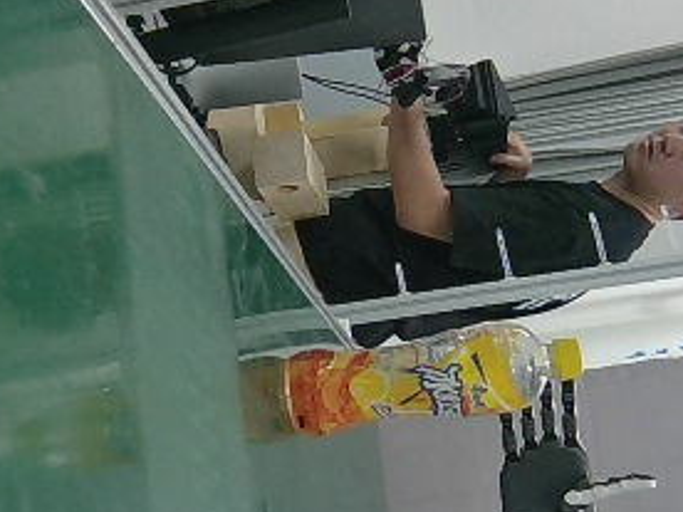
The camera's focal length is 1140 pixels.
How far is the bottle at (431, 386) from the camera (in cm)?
92.4
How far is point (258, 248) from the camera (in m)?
0.821
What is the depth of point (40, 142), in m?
0.390
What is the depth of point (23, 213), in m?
0.364
